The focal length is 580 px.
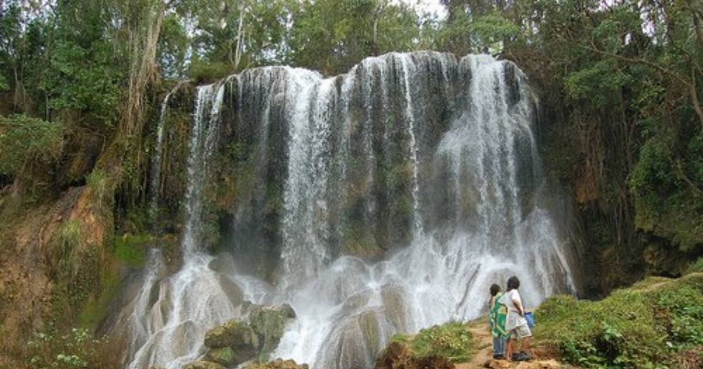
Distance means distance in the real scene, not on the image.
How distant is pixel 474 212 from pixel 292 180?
537 centimetres

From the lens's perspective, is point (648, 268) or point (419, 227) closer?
point (648, 268)

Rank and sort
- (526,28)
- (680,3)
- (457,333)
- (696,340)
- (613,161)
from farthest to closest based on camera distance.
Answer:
(526,28)
(613,161)
(680,3)
(457,333)
(696,340)

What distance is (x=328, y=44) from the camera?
926 inches

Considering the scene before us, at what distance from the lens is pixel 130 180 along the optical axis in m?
16.4

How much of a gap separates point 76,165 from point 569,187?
14.1m

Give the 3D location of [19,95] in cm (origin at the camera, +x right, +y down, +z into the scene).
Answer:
(-1088, -293, 1911)

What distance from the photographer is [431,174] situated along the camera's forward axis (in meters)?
17.2

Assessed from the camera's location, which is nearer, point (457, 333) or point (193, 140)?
point (457, 333)

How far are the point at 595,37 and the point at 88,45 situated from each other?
1441cm

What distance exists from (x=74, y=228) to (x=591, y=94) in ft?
43.8

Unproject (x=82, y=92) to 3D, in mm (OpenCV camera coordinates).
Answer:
(-7570, -2600, 16422)

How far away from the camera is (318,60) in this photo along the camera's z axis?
2383 cm

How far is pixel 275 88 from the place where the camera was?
59.0ft

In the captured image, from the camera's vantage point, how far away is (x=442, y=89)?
1772 cm

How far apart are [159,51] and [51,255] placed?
10579 mm

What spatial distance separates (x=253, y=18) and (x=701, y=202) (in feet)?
62.5

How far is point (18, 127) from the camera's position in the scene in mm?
15430

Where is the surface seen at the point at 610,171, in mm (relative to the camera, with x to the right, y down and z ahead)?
(6982, -355, 15695)

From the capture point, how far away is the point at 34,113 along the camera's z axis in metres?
19.0

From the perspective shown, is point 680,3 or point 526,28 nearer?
point 680,3

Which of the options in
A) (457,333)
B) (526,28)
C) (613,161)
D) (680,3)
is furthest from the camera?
(526,28)

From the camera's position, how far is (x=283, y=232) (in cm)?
1698
